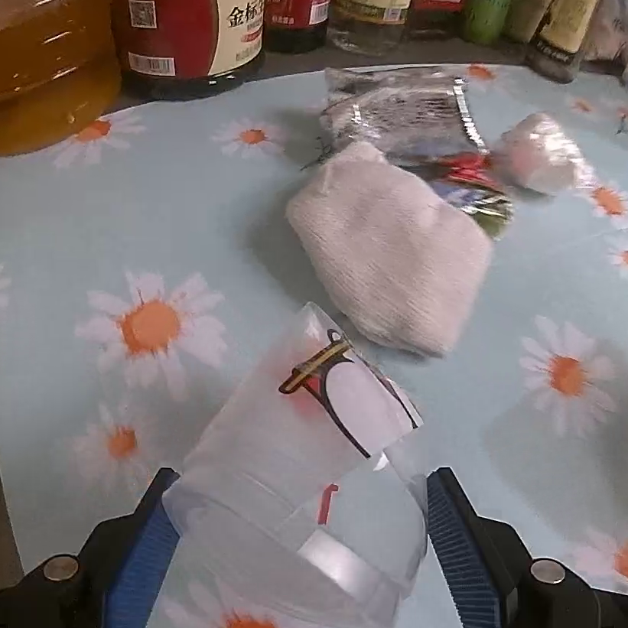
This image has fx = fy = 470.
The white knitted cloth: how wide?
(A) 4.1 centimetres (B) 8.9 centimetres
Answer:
(B) 8.9 centimetres
